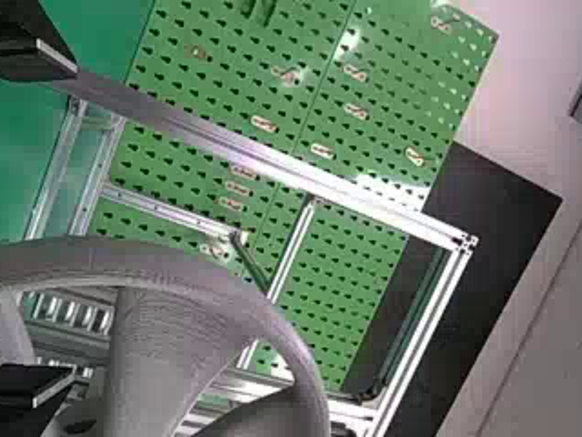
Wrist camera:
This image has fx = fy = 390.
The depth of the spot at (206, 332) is 21.4 cm.
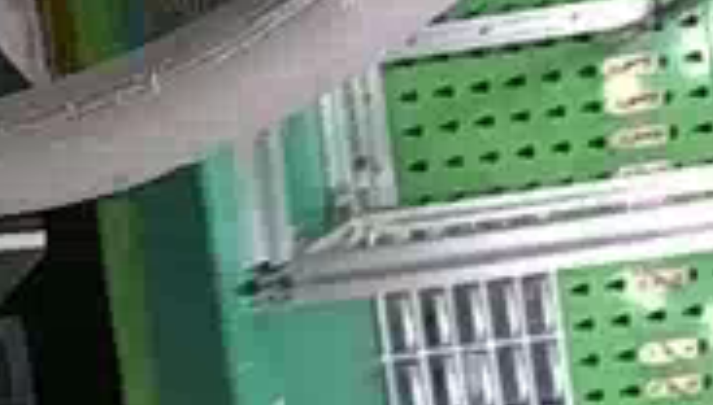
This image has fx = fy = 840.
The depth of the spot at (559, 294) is 117.5 cm.
